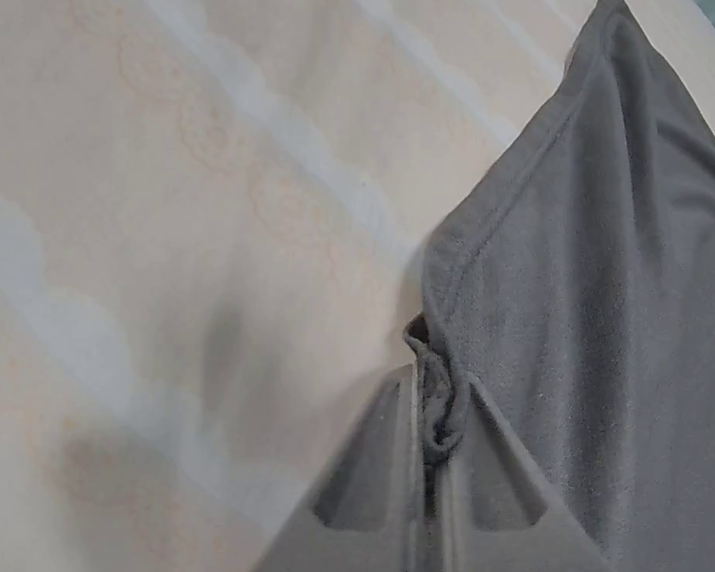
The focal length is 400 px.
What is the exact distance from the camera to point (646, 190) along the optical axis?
0.174 m

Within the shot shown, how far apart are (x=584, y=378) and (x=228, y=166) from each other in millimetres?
130

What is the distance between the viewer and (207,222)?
0.326 feet

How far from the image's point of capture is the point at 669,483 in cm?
14.0

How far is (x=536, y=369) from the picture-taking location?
12.0cm

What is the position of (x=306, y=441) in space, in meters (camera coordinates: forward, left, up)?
(0.098, 0.013, -0.038)

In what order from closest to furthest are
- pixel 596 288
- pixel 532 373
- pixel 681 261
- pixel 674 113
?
1. pixel 532 373
2. pixel 596 288
3. pixel 681 261
4. pixel 674 113

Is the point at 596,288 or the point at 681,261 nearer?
the point at 596,288

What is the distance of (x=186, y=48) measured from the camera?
10.2 centimetres

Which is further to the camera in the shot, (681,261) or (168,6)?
(681,261)

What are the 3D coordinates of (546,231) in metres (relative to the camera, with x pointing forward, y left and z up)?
(0.143, -0.072, 0.019)

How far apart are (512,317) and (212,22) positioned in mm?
134

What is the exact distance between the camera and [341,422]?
4.02 inches

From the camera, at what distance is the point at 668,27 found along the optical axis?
340 mm

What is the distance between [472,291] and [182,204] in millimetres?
84

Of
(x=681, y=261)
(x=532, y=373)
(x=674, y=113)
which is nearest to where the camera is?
(x=532, y=373)

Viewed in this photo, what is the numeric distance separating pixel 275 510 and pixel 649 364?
148 millimetres

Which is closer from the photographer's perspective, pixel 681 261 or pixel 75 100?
pixel 75 100

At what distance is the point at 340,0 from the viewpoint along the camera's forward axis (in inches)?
5.08

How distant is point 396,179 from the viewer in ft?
0.405

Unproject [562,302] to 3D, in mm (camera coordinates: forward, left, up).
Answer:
(134, -72, -9)

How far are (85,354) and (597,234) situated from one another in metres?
0.175

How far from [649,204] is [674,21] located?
49.9 cm
